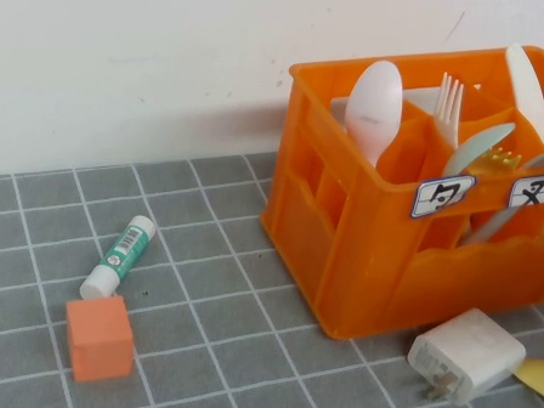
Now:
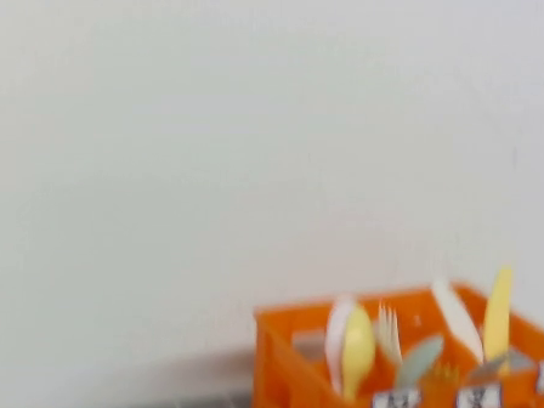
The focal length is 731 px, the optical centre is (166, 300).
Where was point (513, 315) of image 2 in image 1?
out of view
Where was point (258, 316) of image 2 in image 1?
[295, 74]
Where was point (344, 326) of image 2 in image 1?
[398, 91]
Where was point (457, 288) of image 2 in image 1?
[533, 57]
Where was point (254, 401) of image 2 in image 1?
[278, 168]
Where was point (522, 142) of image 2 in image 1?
out of view
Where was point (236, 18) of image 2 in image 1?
out of view
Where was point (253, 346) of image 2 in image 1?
[283, 106]
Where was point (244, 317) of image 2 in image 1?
[276, 69]
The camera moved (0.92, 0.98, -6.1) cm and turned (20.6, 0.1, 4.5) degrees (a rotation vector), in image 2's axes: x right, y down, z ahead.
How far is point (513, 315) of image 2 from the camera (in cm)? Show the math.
Same point in image 1: out of view, so can't triangulate
Depth by eye: about 59.9 cm
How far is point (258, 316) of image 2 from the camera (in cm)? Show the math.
Same point in image 1: (295, 74)
Lens distortion: small
With the camera's turn undone = (295, 74) rotated by (-20.6, -0.1, -4.5) degrees = (281, 335)
Parallax in x = 281 - 258 = 23 px
Pixels from centre = 281 - 166 = 115 px
Depth = (focal length * move right - pixels from centre * move ahead) / parallax = (731 * 0.92 - 115 * (-6.1)) / 23 = (672.52 - (-701.5)) / 23 = 1374.02 / 23 = 59.7 cm
